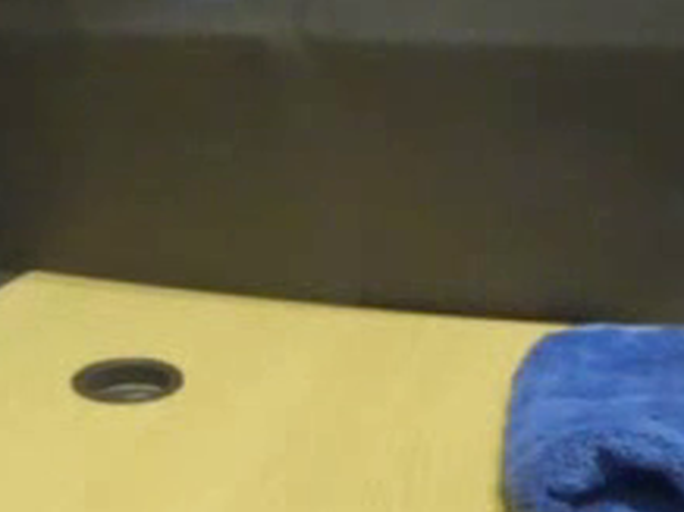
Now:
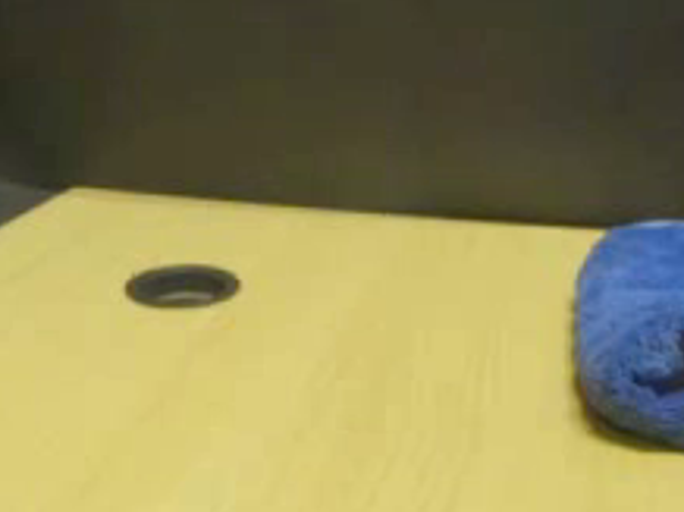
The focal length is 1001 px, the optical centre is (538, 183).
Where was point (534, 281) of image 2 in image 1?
[470, 383]
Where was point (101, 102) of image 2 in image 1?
[54, 189]
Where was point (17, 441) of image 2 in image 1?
out of view
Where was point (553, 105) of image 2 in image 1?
[496, 199]
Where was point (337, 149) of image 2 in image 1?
[284, 240]
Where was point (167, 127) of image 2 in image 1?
[119, 214]
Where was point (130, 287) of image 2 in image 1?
[78, 378]
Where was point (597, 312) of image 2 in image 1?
[525, 420]
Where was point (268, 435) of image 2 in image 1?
out of view
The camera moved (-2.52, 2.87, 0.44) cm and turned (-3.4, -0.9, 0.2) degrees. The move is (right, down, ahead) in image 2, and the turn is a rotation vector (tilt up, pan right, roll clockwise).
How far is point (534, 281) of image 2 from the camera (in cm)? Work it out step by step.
In image 1: (470, 383)
Lens distortion: too large to triangulate
Depth ≈ 54.4 cm
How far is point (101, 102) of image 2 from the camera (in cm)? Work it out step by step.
In image 1: (54, 189)
Lens distortion: too large to triangulate
Depth ≈ 61.3 cm
